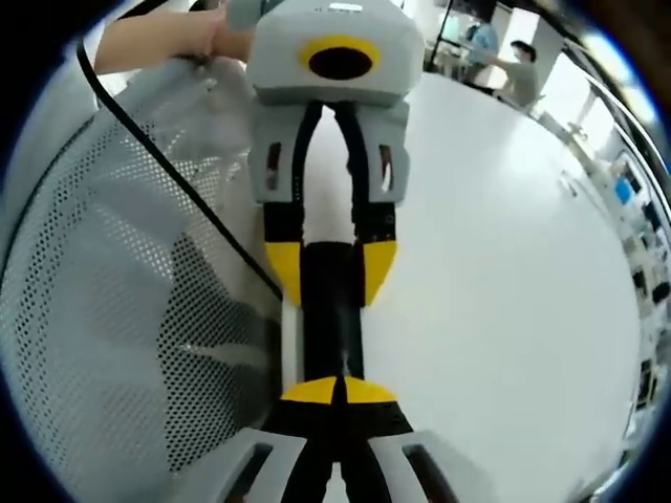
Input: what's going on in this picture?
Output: two grippers with yellow and black tips meet around a dark object at the edge of a white table, with a grey mesh container on the left and people in the background.
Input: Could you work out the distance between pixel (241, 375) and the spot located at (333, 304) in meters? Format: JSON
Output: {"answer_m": 0.097}
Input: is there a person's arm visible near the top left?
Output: yes, there is
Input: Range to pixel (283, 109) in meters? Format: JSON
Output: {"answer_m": 0.092}
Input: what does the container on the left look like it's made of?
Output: it looks like grey mesh fabric or perforated plastic.
